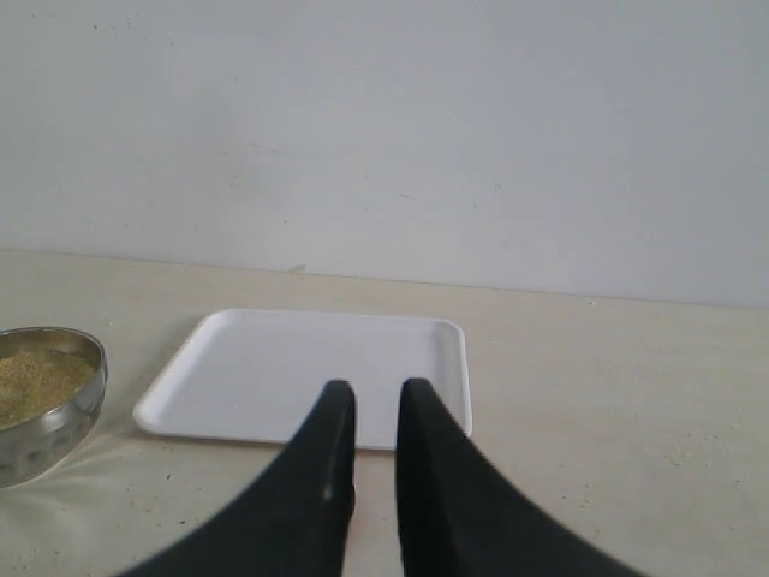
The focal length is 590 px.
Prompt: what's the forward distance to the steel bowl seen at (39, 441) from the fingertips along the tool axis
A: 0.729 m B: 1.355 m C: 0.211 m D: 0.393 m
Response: C: 0.211 m

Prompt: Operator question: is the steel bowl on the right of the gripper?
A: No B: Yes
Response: A: No

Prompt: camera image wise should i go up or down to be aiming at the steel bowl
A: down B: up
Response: A: down

